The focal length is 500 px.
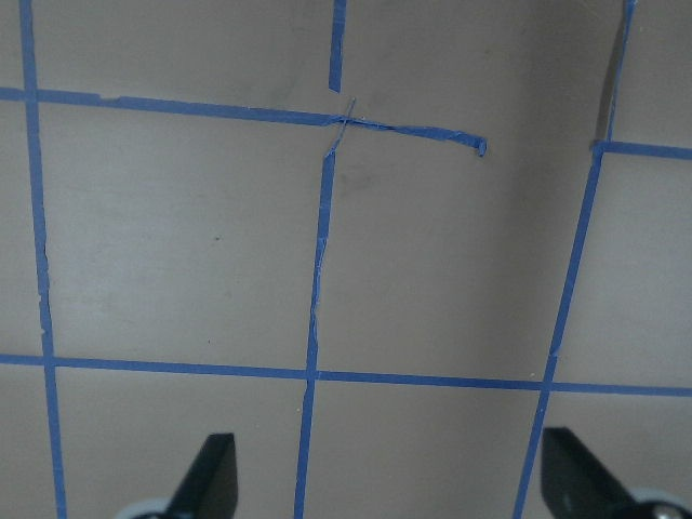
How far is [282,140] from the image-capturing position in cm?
42.7

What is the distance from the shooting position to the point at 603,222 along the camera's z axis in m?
0.465

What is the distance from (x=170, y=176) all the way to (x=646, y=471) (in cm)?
58.1

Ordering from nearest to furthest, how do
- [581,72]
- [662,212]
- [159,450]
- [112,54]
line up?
1. [112,54]
2. [581,72]
3. [662,212]
4. [159,450]

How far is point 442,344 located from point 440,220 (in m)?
0.124

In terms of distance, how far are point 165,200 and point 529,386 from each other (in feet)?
1.290

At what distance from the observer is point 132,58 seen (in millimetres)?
402

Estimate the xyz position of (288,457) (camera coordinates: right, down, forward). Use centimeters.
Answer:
(-6.1, 20.2, 51.6)

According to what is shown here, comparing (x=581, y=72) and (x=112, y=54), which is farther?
(x=581, y=72)

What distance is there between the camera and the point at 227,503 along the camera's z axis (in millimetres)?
135

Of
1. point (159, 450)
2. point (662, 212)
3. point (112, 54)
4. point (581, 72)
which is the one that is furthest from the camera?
point (159, 450)

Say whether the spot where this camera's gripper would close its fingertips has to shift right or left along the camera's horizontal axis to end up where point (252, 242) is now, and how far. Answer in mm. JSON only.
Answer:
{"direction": "left", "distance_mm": 97}

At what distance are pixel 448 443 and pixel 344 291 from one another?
0.662ft

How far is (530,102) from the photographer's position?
0.431 m

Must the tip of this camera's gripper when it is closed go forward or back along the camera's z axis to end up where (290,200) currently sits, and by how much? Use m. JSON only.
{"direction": "forward", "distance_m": 0.282}

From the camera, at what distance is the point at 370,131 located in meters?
0.429

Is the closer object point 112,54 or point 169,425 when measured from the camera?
point 112,54

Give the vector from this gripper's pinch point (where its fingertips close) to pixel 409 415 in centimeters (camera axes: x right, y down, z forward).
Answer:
(5.1, 9.9, 35.0)

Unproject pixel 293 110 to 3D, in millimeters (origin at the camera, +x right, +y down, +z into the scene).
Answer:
(-45, -126, 421)

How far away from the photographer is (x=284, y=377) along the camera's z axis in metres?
0.490

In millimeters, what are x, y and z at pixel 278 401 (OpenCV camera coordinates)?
(-68, 139, 497)

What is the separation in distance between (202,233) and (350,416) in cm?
23.3

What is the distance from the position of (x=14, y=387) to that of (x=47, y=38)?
31.8 centimetres

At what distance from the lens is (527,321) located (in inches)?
19.25

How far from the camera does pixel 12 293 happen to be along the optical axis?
0.450m

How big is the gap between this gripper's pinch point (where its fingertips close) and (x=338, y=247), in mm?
305
